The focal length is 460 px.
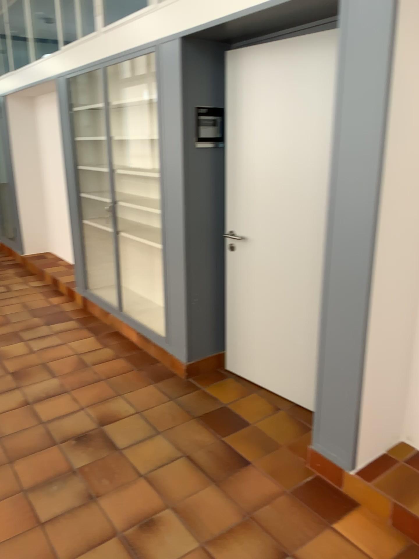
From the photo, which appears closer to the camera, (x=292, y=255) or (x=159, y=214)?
(x=292, y=255)

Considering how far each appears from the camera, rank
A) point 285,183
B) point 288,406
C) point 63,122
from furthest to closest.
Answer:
point 63,122 → point 288,406 → point 285,183

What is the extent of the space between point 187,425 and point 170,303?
859 millimetres

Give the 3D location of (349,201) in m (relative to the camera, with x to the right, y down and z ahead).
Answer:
(0.57, -0.29, 1.86)

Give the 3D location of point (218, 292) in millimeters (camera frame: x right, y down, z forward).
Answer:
(68, 136, 3262)

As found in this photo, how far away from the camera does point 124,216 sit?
4270 millimetres

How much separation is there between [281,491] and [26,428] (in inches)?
58.2

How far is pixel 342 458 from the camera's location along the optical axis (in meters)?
2.20

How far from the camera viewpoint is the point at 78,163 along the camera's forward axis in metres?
4.52

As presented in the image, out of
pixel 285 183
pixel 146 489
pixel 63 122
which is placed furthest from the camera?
pixel 63 122

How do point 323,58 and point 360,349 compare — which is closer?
point 360,349

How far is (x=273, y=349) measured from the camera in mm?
2926

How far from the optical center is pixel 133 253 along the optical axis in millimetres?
4227

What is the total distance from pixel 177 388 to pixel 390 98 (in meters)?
2.15

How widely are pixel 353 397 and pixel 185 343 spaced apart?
1402mm

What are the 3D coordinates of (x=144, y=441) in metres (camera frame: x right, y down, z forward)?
(-0.35, 0.92, 2.54)

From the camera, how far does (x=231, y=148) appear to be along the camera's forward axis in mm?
2852

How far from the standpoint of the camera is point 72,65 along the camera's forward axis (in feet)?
12.0

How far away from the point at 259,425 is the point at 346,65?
6.27ft

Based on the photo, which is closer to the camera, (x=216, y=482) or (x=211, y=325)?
(x=216, y=482)

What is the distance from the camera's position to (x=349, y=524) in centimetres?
197

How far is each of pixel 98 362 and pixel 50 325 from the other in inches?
37.8

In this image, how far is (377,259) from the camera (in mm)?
1964
